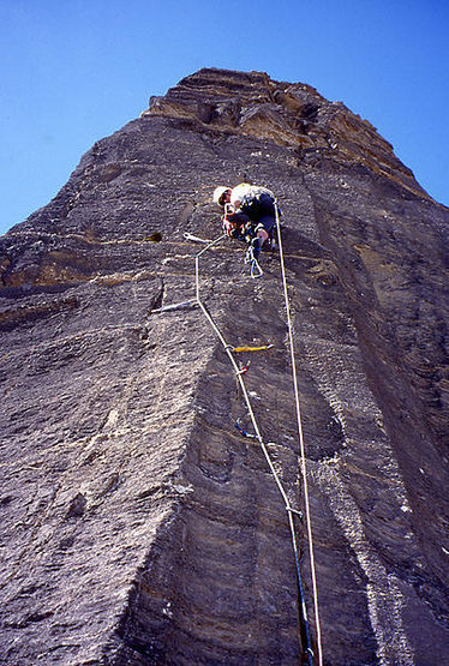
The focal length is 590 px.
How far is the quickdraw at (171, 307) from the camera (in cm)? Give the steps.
Endpoints: (151, 311), (196, 303)
Physical size: about 32.9 cm
Size in the image = sqrt((196 - 151)^2 + (311 - 303)^2) = 46 px
Distance = focal length * physical size / size in the image = 590 * 32.9 / 46 = 422.0 cm
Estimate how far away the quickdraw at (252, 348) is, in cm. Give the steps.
Endpoints: (231, 350), (273, 346)
Physical size: about 28.0 cm
Size in the image = sqrt((273 - 231)^2 + (350 - 346)^2) = 42 px
Distance = focal length * physical size / size in the image = 590 * 28.0 / 42 = 393.3 cm
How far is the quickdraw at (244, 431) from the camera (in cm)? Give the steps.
Endpoints: (235, 420), (256, 439)
Physical size: about 15.4 cm
Size in the image = sqrt((256 - 235)^2 + (439 - 420)^2) = 28 px
Distance = focal length * physical size / size in the image = 590 * 15.4 / 28 = 324.5 cm
